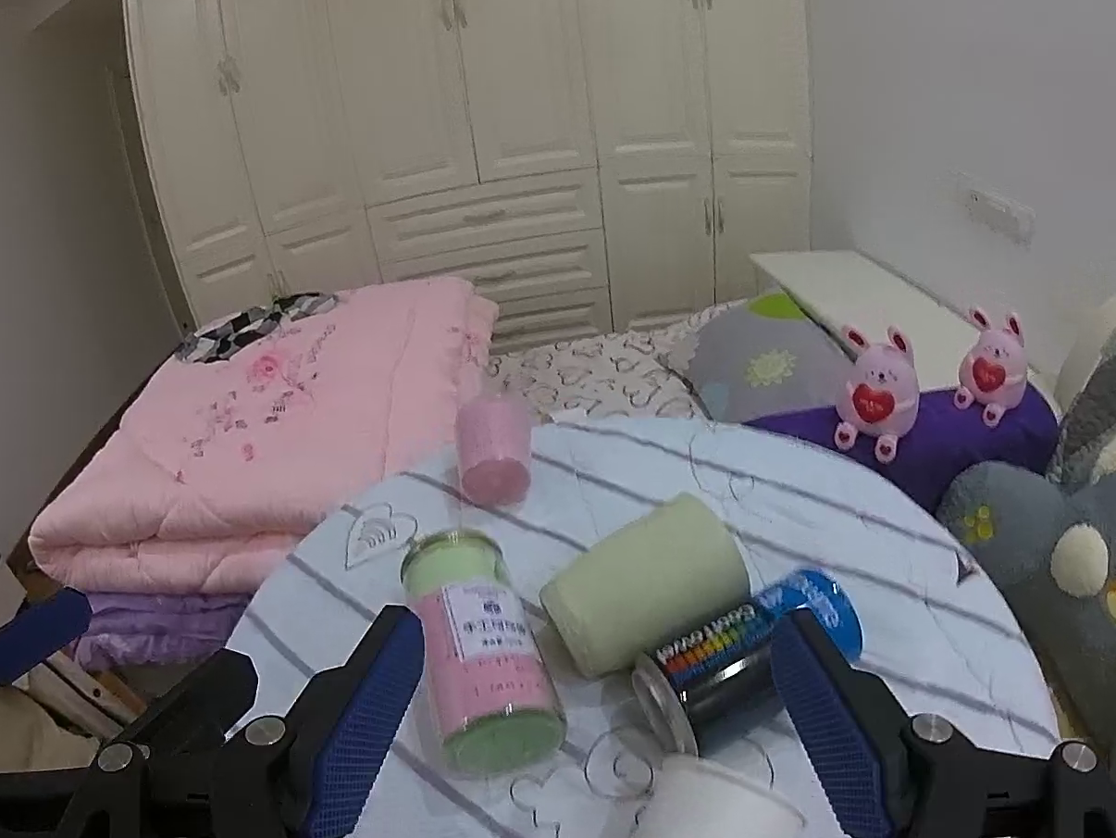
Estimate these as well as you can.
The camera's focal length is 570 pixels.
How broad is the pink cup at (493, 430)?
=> approx. 57 mm
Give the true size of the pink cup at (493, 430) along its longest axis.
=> approx. 89 mm
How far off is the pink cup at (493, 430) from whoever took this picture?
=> approx. 435 mm
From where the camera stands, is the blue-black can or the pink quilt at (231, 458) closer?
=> the blue-black can
